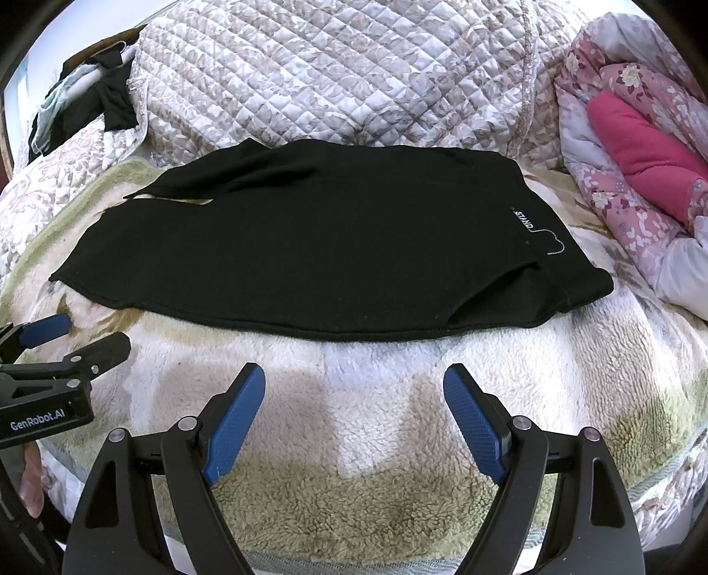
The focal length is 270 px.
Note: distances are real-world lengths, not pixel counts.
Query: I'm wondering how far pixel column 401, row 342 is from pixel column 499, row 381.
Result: The distance is about 6.1 cm.
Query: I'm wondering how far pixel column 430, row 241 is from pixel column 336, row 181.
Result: The distance is about 12.6 cm.
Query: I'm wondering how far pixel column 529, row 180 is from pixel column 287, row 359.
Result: The distance is about 35.9 cm.
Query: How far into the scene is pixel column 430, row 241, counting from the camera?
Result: The depth is 19.5 cm.
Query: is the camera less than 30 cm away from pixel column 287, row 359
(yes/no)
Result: yes
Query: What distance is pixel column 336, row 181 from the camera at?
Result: 26.3 cm.
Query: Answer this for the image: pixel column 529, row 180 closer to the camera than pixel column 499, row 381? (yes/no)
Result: no
